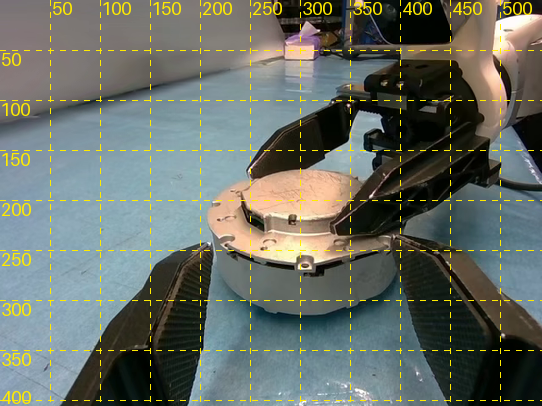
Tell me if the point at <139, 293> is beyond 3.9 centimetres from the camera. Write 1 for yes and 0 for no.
1
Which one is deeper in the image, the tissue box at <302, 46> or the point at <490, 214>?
the tissue box at <302, 46>
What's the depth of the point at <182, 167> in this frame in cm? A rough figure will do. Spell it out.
thirty-one centimetres
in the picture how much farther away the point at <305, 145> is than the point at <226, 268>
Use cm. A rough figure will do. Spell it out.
three centimetres
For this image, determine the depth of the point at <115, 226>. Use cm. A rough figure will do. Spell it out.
twenty-three centimetres
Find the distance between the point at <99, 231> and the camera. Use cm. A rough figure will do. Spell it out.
twenty-two centimetres
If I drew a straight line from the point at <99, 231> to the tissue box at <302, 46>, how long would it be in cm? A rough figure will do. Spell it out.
ninety-three centimetres
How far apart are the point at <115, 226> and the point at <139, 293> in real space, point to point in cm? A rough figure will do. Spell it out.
seventeen centimetres
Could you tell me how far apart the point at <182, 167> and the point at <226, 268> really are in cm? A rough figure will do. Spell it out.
nineteen centimetres
